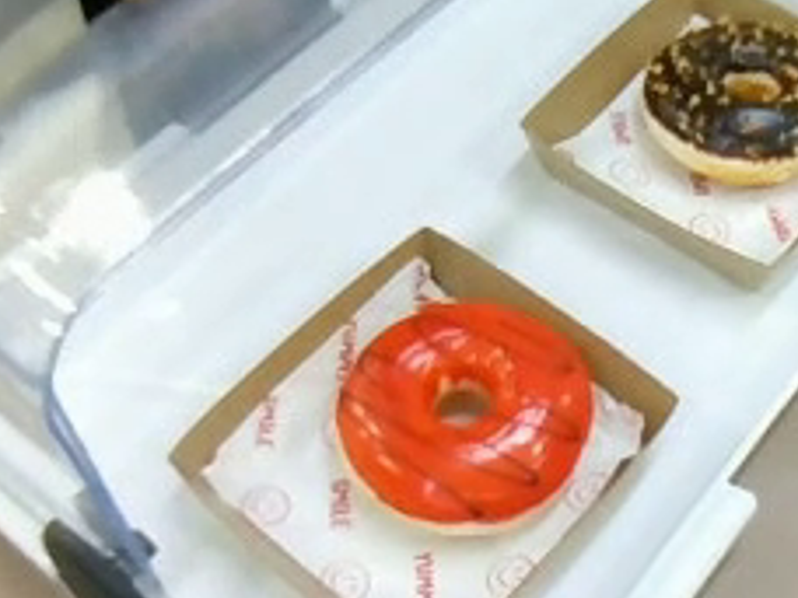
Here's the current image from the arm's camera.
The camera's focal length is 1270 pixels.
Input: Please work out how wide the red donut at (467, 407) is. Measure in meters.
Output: Around 0.089 meters across.
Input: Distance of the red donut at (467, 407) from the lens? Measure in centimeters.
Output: About 46.7 centimeters.
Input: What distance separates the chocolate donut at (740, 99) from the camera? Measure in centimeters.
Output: It's 56.3 centimeters away.
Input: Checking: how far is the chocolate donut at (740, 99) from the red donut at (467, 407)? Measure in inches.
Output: They're about 8.0 inches apart.
